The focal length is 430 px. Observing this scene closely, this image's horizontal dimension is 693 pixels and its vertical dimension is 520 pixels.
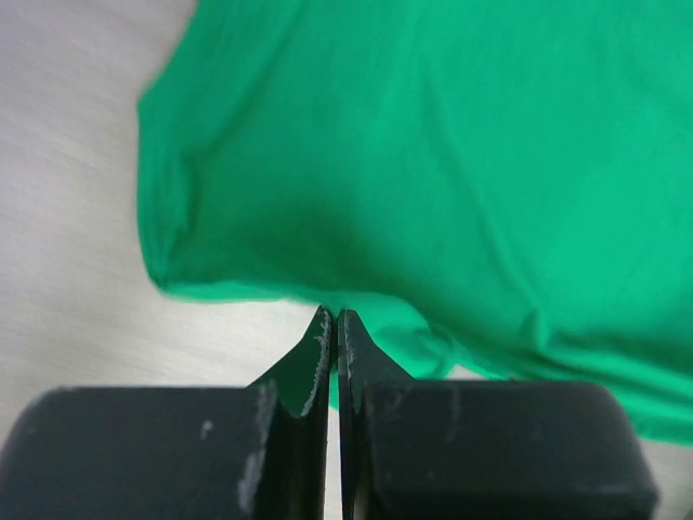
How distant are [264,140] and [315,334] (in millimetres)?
196

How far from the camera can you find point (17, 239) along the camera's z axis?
10.72 inches

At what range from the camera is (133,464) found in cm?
3.0

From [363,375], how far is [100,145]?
256mm

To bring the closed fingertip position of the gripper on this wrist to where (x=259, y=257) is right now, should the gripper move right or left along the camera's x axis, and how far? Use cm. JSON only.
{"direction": "left", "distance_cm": 5.9}

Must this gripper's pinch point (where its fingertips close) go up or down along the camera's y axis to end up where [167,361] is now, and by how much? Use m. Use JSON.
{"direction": "down", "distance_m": 0.056}

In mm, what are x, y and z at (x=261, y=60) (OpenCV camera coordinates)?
(-53, -125, 262)

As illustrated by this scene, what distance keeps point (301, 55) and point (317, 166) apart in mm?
69

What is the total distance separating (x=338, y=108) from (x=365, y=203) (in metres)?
0.066

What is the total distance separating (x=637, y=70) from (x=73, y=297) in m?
0.435

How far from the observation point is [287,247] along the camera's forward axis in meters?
0.303

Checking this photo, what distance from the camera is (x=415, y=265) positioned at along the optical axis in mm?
327

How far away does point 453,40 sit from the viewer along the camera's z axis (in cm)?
27.9

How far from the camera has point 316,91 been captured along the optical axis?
10.78 inches

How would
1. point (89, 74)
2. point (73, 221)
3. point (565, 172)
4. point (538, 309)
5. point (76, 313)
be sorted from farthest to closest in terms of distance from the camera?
point (538, 309) > point (565, 172) > point (76, 313) > point (73, 221) > point (89, 74)

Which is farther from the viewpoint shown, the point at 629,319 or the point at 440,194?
the point at 629,319

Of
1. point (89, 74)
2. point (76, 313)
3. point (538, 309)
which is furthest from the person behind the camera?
point (538, 309)

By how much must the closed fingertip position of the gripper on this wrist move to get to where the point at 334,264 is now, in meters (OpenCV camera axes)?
(-0.007, -0.016, 0.165)

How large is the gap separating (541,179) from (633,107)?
3.44 inches

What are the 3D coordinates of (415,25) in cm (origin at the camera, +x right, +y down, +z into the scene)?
(4.4, -15.3, 27.2)

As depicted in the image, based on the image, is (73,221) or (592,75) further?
(592,75)

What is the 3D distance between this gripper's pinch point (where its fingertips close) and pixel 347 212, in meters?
0.163

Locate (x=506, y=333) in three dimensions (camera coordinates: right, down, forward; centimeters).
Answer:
(13.5, 6.0, 36.1)

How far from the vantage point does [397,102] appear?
11.22 inches

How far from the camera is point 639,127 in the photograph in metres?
0.324

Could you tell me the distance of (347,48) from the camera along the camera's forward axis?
26.9 cm

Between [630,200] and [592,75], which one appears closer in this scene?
[592,75]
